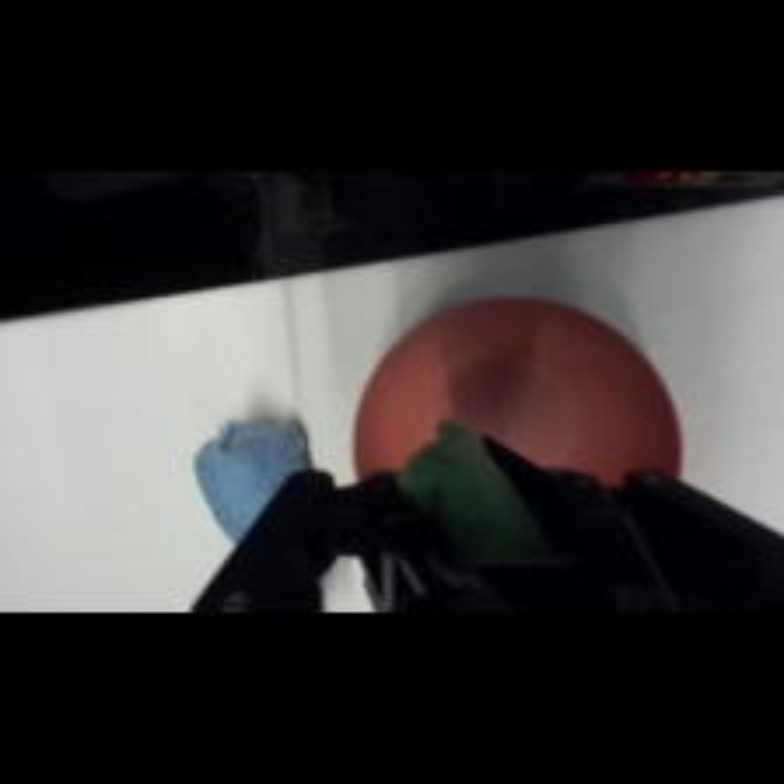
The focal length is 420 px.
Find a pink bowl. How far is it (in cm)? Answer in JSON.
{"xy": [526, 386], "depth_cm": 27.6}
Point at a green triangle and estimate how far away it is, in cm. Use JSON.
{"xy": [467, 495], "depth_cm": 12.3}
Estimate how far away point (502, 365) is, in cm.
27.5
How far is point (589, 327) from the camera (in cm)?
22.8
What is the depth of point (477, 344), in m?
0.268
